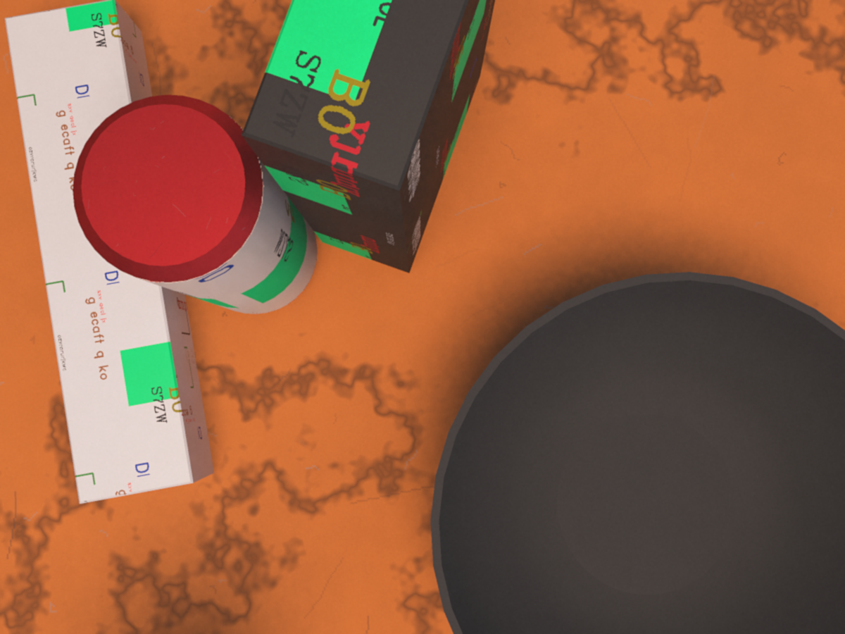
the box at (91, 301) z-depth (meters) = 0.332
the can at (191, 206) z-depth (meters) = 0.234
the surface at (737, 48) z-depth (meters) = 0.374
